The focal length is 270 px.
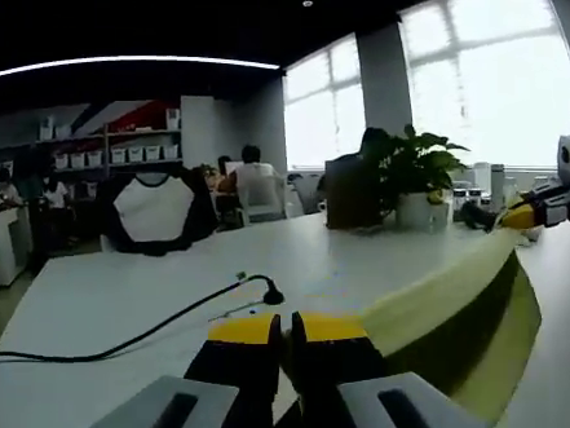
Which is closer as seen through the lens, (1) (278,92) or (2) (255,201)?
(2) (255,201)

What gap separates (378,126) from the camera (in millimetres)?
2772

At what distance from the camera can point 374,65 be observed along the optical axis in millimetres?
2622

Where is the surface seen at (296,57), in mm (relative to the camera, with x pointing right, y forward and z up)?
(173, 3679, 2390)

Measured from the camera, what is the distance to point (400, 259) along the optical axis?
2.041 feet

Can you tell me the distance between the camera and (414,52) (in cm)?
221.9

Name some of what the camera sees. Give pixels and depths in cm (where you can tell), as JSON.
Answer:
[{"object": "garment", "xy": [449, 298]}, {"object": "black-and-white shirt", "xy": [155, 210], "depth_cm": 94.6}, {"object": "white tabletop", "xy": [126, 312], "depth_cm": 41.9}, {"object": "green plant", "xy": [416, 175], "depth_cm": 83.4}]

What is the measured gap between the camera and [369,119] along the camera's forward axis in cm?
286.8

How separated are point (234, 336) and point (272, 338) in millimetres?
13

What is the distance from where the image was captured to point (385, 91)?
101.75 inches

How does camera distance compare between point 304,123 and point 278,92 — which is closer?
point 304,123

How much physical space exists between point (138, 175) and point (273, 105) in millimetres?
3996

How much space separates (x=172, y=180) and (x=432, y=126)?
2387mm

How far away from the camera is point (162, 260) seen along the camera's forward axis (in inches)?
28.34

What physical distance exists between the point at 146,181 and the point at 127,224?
0.20 meters

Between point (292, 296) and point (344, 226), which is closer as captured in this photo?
point (292, 296)

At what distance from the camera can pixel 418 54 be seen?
2186 millimetres

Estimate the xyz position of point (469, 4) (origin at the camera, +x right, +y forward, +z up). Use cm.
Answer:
(173.7, 150.1, 190.1)
